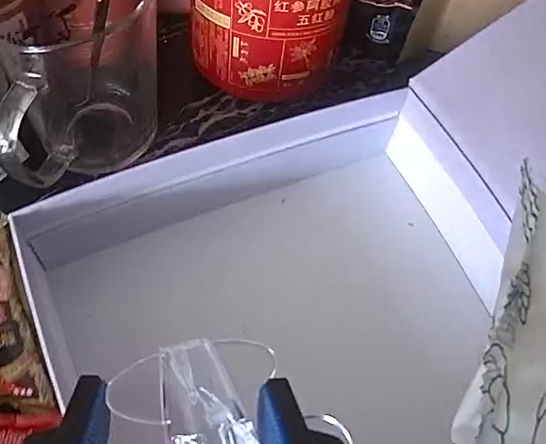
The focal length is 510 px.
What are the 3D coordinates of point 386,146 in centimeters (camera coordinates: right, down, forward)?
(7.2, -4.7, 31.1)

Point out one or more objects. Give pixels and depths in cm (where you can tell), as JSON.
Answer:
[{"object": "open white box", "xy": [284, 252], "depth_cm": 27.0}, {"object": "glass mug", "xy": [85, 80]}]

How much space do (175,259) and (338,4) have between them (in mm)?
173

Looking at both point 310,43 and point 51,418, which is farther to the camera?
point 310,43

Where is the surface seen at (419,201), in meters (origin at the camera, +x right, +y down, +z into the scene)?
(0.090, -0.013, 0.300)

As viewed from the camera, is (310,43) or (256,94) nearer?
(310,43)

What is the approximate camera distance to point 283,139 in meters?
0.256

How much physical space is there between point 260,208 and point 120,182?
8.7 cm

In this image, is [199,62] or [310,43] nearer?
[310,43]

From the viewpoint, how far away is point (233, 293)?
254 mm

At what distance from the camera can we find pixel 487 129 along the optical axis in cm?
24.8

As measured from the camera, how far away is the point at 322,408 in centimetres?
23.1

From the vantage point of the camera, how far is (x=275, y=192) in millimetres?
289

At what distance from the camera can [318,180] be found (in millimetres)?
297

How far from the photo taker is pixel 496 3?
334 mm

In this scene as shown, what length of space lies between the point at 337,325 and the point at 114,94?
0.161 m

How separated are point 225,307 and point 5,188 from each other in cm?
15.4

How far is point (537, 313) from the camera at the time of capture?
106 millimetres
